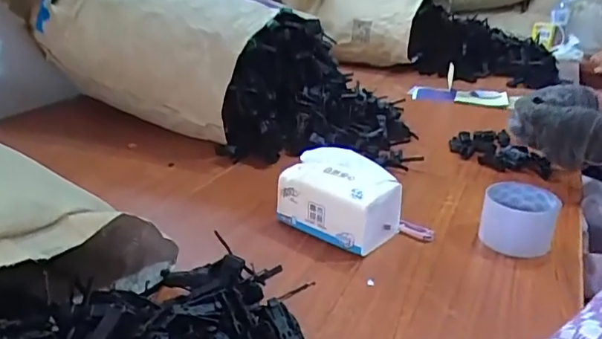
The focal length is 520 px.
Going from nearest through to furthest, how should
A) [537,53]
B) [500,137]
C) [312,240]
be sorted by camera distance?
[312,240], [500,137], [537,53]

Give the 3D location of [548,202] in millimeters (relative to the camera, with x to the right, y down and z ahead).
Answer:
(304, 41, 636)

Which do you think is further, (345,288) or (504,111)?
(504,111)

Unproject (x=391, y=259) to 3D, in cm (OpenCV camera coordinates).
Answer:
(10.4, 10.4, 59.7)

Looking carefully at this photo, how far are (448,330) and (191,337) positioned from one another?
0.243 metres

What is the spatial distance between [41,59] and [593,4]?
1.601 meters

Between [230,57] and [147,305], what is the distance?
1.497ft

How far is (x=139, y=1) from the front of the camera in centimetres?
92.9

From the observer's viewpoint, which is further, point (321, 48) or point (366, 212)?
point (321, 48)

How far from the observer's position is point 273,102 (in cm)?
85.1

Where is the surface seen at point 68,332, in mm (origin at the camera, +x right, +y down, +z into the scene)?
(-168, 117, 373)

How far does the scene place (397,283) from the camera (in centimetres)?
56.0

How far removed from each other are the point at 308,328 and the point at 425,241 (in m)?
0.216

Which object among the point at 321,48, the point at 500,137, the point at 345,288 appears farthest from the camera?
the point at 321,48

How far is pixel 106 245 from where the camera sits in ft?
1.784

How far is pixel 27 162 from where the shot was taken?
0.529 meters

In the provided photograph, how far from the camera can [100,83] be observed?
35.13 inches

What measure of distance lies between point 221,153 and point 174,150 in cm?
9.7

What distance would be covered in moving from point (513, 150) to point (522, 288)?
0.364 meters

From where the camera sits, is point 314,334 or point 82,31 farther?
point 82,31

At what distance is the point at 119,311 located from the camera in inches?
15.19

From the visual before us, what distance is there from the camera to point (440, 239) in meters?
0.641

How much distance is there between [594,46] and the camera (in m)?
1.652
